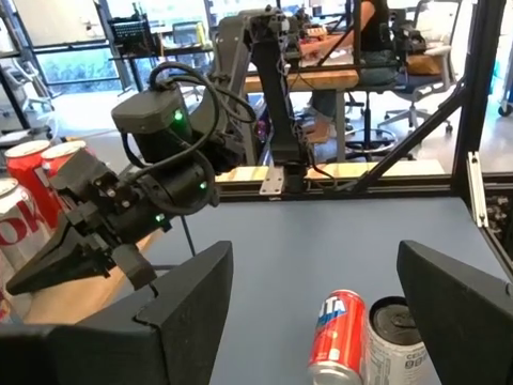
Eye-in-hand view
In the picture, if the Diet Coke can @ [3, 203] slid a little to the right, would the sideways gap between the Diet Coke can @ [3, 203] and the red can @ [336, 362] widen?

no

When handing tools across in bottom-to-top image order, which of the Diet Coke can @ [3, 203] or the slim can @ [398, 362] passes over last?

the Diet Coke can

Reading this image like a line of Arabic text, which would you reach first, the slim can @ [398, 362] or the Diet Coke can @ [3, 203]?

the slim can

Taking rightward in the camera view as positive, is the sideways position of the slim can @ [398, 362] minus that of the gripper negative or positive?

positive

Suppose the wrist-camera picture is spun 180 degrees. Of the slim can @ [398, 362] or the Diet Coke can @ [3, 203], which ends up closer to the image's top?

the slim can

